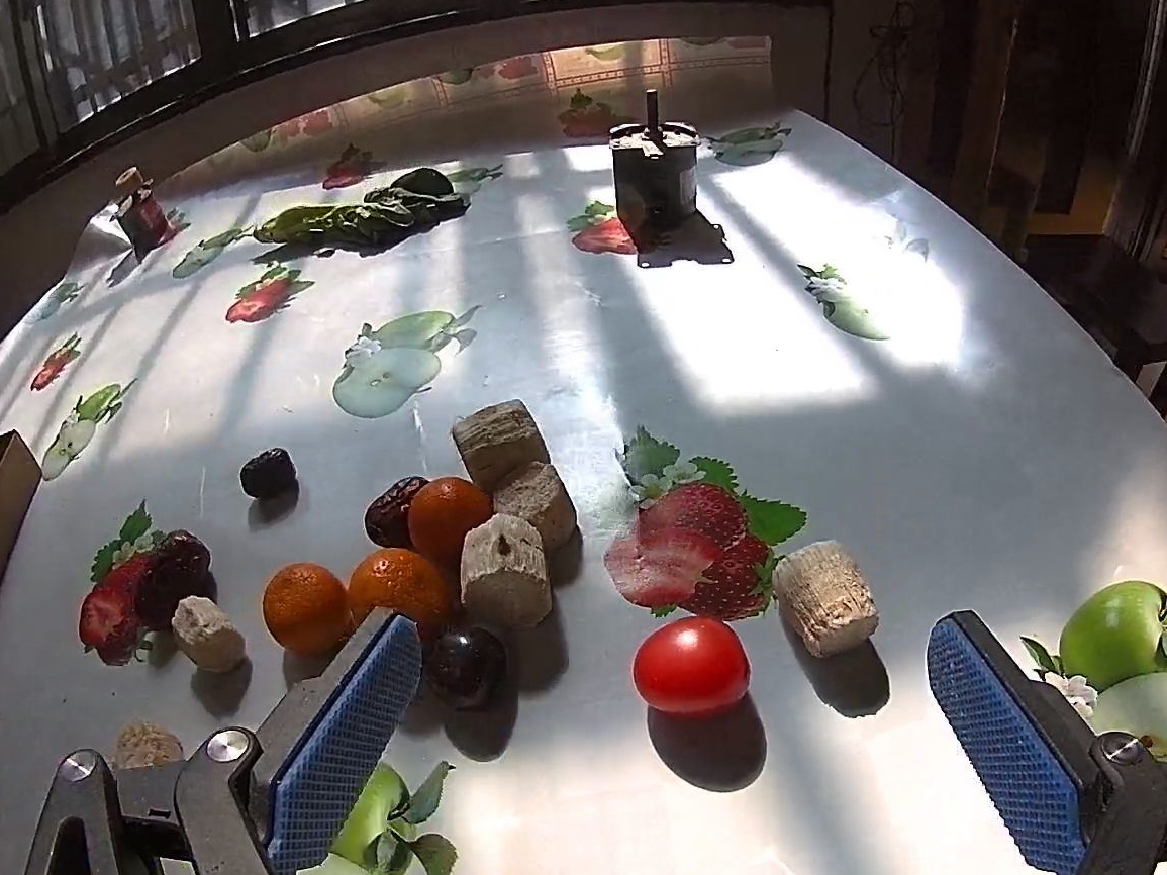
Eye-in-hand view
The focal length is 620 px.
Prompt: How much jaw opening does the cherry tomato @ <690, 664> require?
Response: About 1.2 inches

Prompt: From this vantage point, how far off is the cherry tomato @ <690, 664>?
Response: About 6.1 inches

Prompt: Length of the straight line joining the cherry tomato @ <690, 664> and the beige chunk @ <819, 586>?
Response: About 1.7 inches

